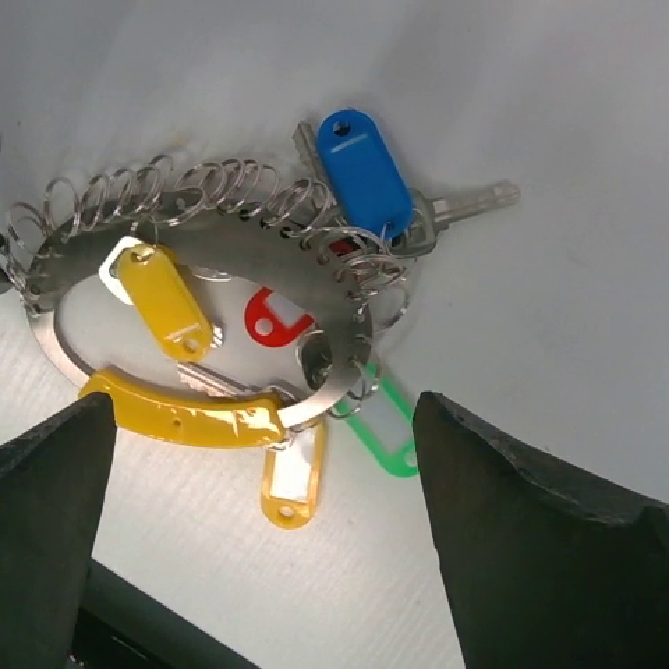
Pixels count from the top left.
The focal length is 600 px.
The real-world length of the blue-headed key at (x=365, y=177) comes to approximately 5 cm.
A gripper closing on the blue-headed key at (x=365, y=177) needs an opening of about 2 cm.
